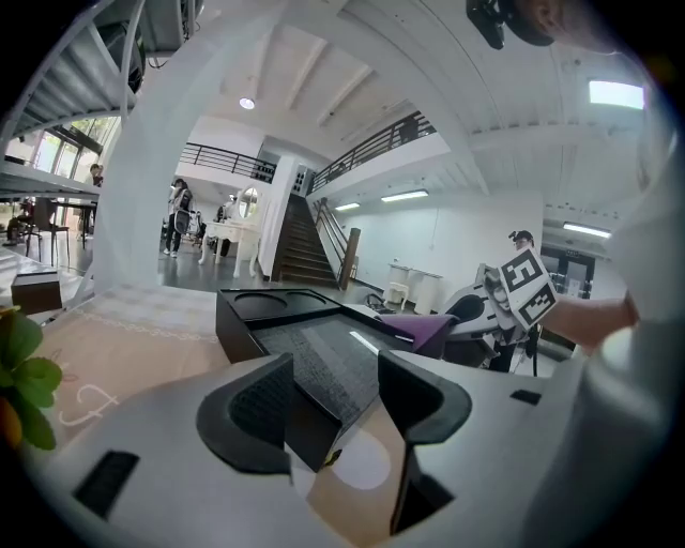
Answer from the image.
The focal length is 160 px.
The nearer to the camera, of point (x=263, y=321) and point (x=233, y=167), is point (x=263, y=321).
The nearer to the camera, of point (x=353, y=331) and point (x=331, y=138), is point (x=353, y=331).
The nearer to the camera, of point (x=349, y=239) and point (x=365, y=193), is point (x=349, y=239).
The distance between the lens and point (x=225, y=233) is 216 cm.
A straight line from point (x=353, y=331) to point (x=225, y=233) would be 271 cm long.
